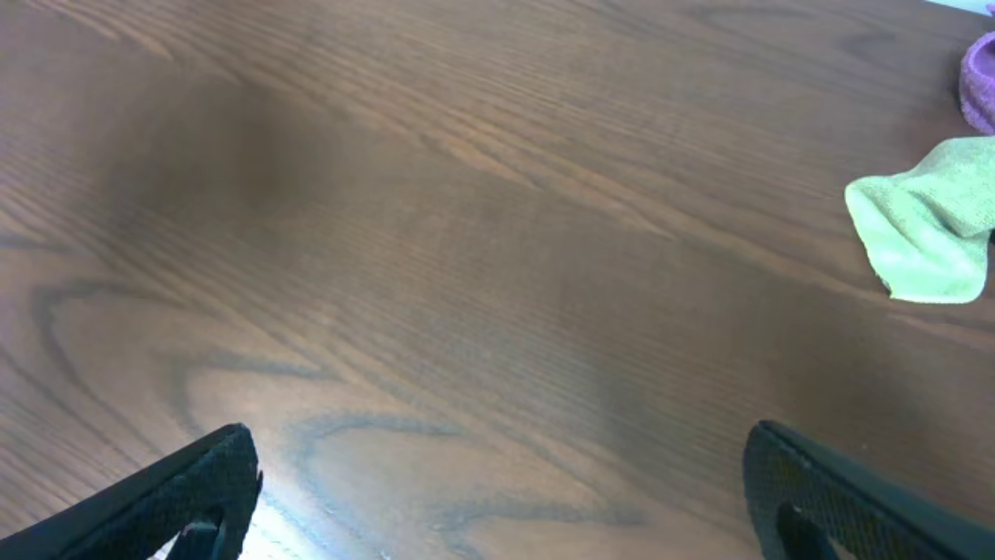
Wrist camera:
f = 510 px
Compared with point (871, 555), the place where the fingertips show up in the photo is higher.
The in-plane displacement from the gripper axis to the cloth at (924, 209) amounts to 27.8 centimeters to the right and 2.3 centimeters down.
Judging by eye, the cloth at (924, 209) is 32.4 centimeters from the camera.
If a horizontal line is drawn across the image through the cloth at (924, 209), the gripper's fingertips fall below it.
